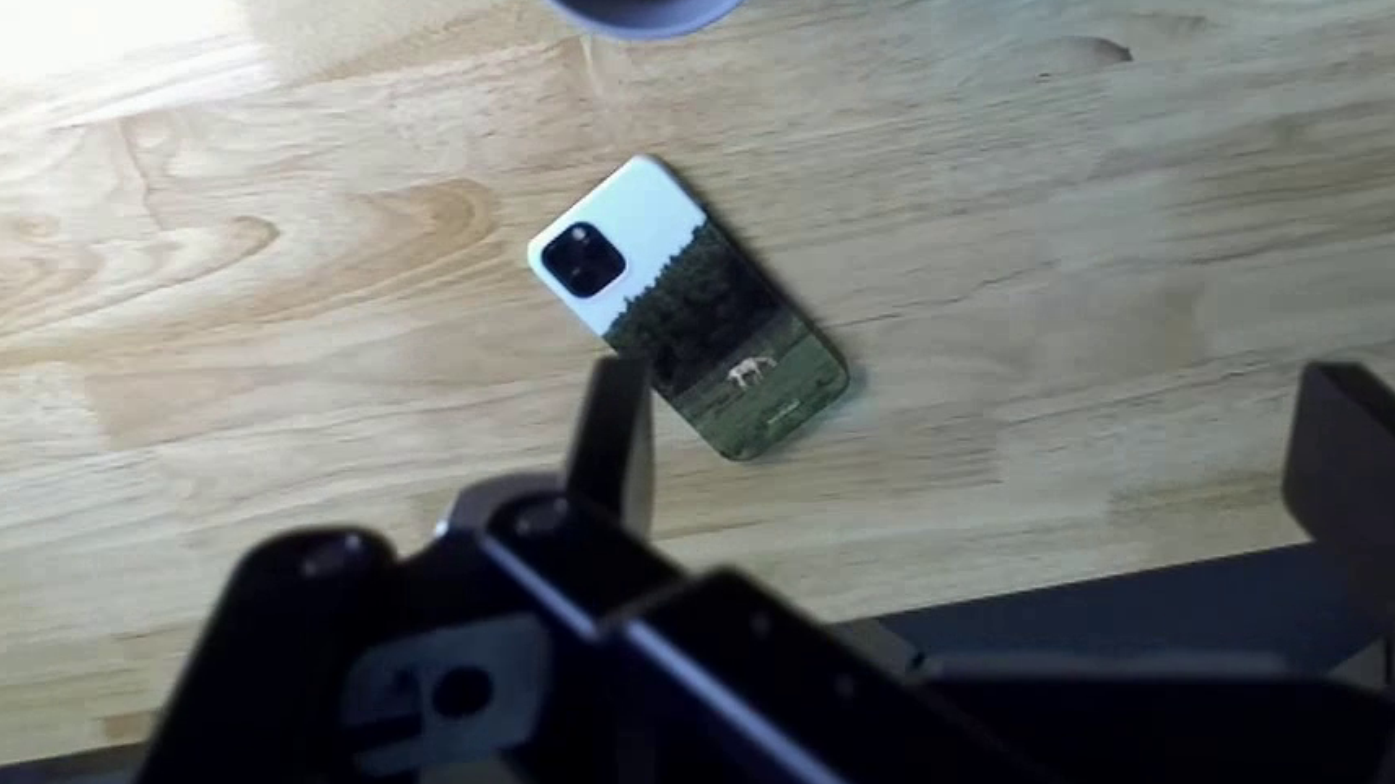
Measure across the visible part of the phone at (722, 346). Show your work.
Actual size: about 15.0 cm
Edges: (585, 198), (800, 431)
Size in pixels = sqrt((800 - 585)^2 + (431 - 198)^2) = 317 px
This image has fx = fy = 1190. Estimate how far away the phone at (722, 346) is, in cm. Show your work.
Distance = focal length * actual size / size in pixels = 1190 * 15.0 / 317 = 56.3 cm
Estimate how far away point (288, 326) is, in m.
0.538
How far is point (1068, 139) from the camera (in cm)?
51.8
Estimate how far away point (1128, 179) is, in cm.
52.7
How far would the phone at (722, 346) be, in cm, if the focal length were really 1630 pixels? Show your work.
Distance = focal length * actual size / size in pixels = 1630 * 15.0 / 317 = 77.1 cm
